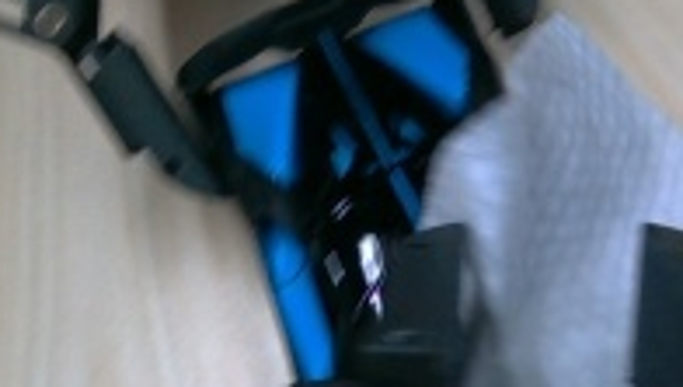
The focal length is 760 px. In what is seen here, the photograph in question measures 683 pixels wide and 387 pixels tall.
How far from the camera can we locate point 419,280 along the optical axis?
0.278 ft

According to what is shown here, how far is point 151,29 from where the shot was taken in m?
0.24

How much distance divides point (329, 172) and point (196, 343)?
49 millimetres

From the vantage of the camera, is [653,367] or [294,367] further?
[294,367]

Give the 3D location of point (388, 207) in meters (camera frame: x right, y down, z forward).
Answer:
(0.010, 0.003, 0.153)

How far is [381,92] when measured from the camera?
0.17 meters

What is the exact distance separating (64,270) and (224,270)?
1.59 inches

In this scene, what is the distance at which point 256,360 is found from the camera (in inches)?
6.60

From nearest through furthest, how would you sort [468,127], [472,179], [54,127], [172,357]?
[472,179]
[468,127]
[172,357]
[54,127]

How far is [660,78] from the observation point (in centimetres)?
18.6

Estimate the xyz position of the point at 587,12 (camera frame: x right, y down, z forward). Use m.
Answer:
(0.069, -0.051, 0.206)

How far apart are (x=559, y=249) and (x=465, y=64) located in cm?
4.7

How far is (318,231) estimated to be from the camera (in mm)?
155

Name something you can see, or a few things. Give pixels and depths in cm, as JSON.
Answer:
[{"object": "car", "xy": [332, 116], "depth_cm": 16.5}, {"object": "wipe", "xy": [576, 336], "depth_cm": 13.5}]

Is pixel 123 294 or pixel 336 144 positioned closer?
pixel 336 144

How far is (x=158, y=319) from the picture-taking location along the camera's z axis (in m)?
0.18

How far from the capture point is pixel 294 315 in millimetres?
145

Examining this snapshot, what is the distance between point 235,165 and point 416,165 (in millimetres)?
39
